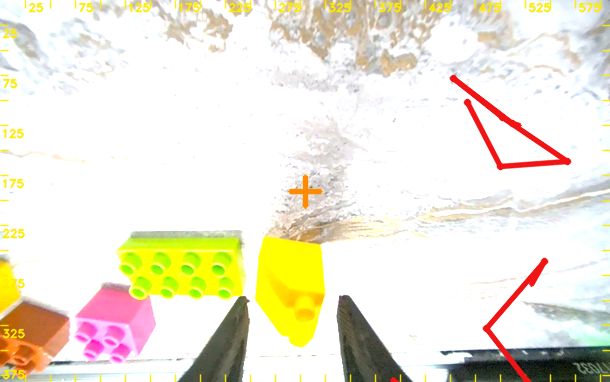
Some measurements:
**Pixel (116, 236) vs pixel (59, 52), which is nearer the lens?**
Pixel (59, 52)

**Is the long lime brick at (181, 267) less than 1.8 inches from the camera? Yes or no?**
No

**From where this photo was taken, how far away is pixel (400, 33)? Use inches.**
Approximately 3.0 inches

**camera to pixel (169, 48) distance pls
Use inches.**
Approximately 3.2 inches

